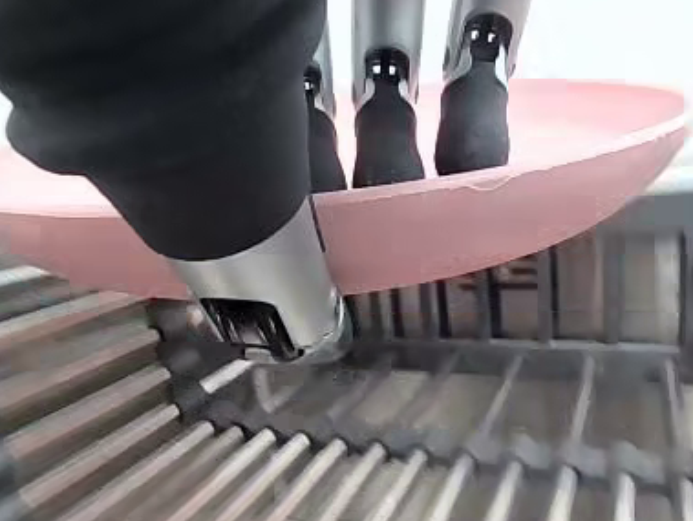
farther target (the spot at pixel column 106, row 176, the dish at column 553, row 194) - The dish at column 553, row 194
farther target (the spot at pixel column 70, row 4, the spot at pixel column 156, row 236) - The spot at pixel column 156, row 236
farther target (the spot at pixel column 231, row 59, the spot at pixel column 421, row 265) - The spot at pixel column 421, row 265
farther target (the spot at pixel column 298, row 267, the spot at pixel column 503, row 2) - The spot at pixel column 503, row 2
